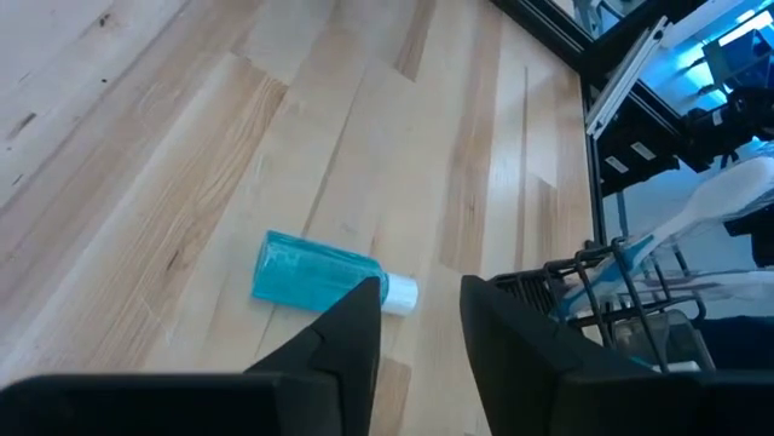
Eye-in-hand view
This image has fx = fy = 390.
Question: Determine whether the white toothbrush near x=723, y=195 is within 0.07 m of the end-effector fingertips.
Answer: nope

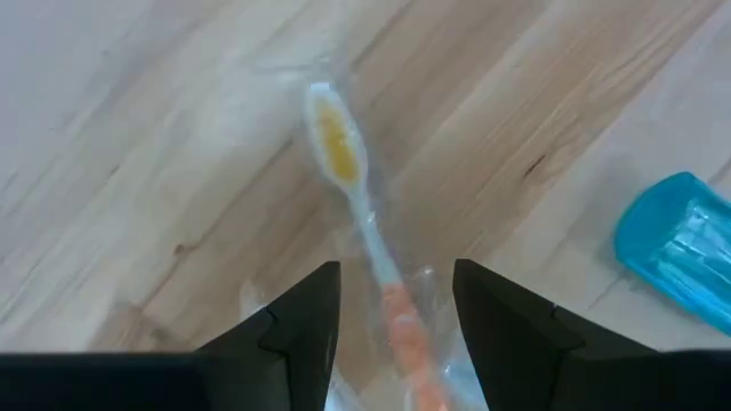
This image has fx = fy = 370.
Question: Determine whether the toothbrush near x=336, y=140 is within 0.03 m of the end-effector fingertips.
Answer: nope

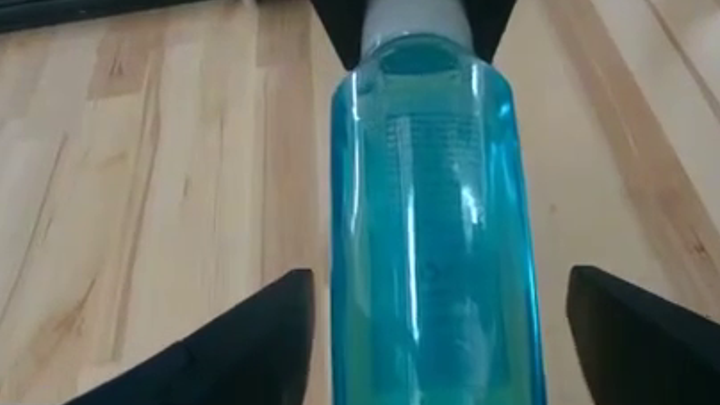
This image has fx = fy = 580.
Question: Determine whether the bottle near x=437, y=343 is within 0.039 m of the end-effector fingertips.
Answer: yep

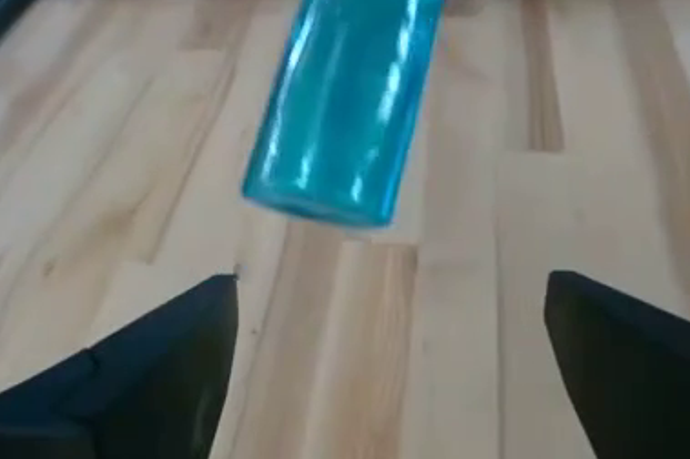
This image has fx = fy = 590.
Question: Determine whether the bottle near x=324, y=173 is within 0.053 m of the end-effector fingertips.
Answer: yep

